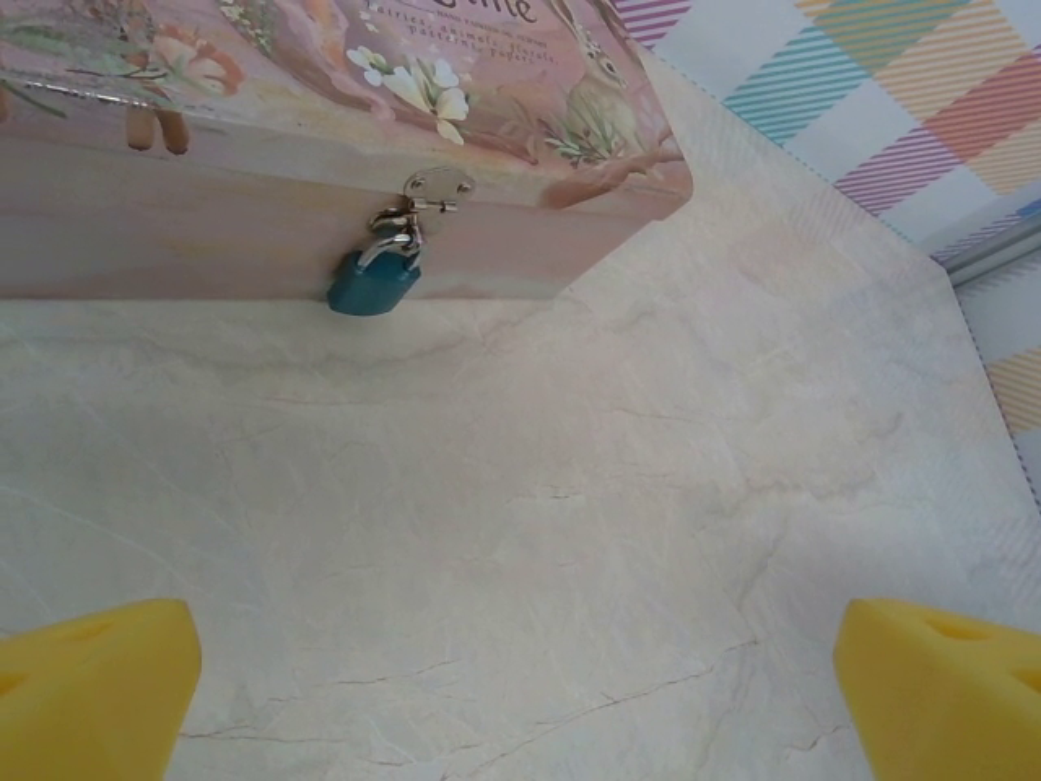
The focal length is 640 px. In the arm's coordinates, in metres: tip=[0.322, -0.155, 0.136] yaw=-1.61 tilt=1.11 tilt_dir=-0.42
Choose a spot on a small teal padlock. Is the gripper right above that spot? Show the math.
Small teal padlock: at (373, 285)
Spot straight below the gripper: (260, 695)
Gap right in the picture ≈ 0.001 m
Gap up in the picture ≈ 0.119 m
Picture right, in the arm's axes = (cos(yaw), sin(yaw)) = (cos(-1.61), sin(-1.61)) = (-0.039, -0.999)
Picture up, in the arm's axes = (-sin(yaw), cos(yaw)) = (0.999, -0.039)
Move = gap right * picture right + gap up * picture up = 0.001 * (-0.039, -0.999) + 0.119 * (0.999, -0.039) = (0.119, -0.006) m
New position = tip + move = (0.322, -0.155) + (0.119, -0.006) = (0.441, -0.161) m
Length of the move = sqrt(0.119^2 + (-0.006)^2) = 0.119 m
Lined up (within 0.02 m)? 0.119 >= 0.02, so no
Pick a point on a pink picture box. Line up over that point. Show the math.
Pink picture box: at (293, 96)
Spot straight below the gripper: (260, 695)
Gap right in the picture ≈ -0.044 m, after correcting for the viewing angle (in raw pixels, the point is right of the landing spot)
Gap up in the picture ≈ 0.118 m
Picture right, in the arm's axes = (cos(yaw), sin(yaw)) = (cos(-1.61), sin(-1.61)) = (-0.039, -0.999)
Picture up, in the arm's axes = (-sin(yaw), cos(yaw)) = (0.999, -0.039)
Move = gap right * picture right + gap up * picture up = -0.044 * (-0.039, -0.999) + 0.118 * (0.999, -0.039) = (0.120, 0.039) m
New position = tip + move = (0.322, -0.155) + (0.120, 0.039) = (0.442, -0.116) m
Length of the move = sqrt(0.120^2 + 0.039^2) = 0.126 m
Lined up before the move (within 0.02 m)? 0.126 >= 0.02, so no
